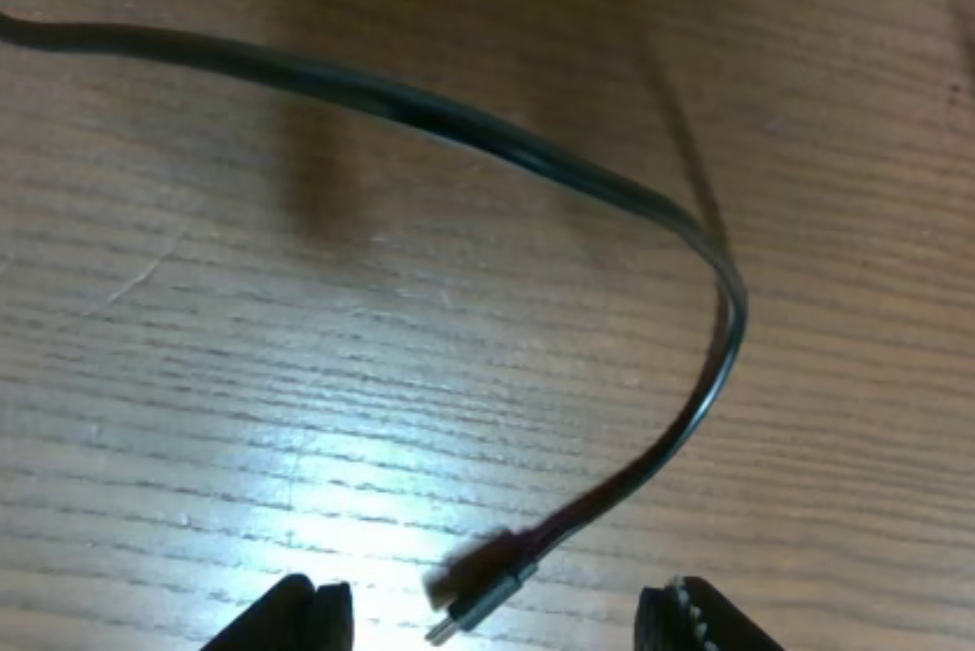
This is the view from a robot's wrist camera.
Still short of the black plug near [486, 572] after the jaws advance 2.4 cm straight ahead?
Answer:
yes
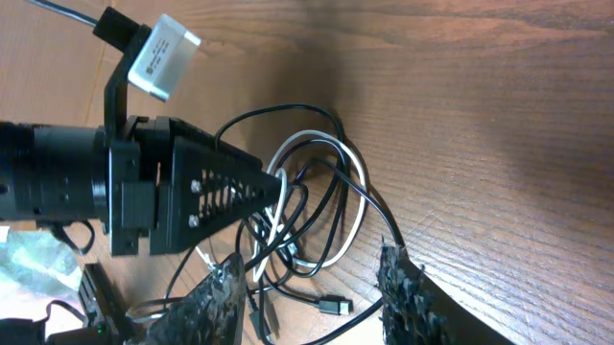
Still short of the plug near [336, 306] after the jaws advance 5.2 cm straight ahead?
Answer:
yes
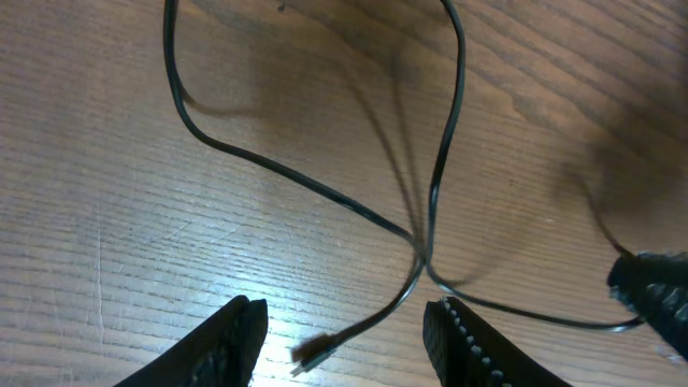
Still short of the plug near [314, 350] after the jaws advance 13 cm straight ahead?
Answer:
no
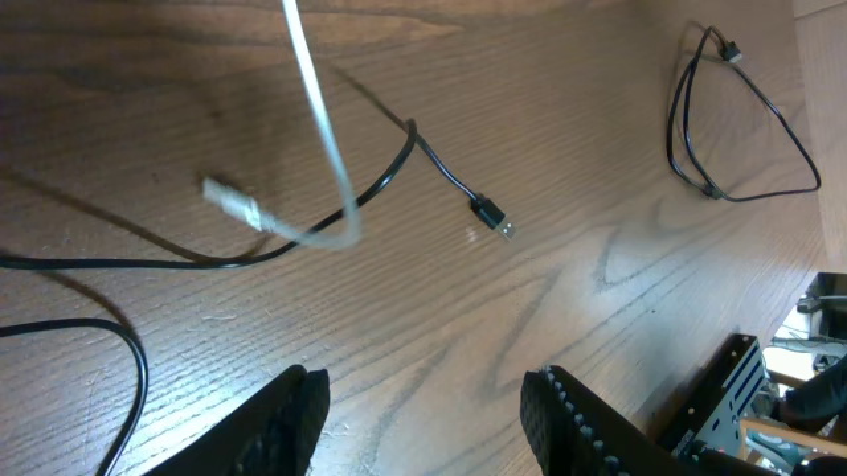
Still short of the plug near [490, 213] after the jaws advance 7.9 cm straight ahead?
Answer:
yes
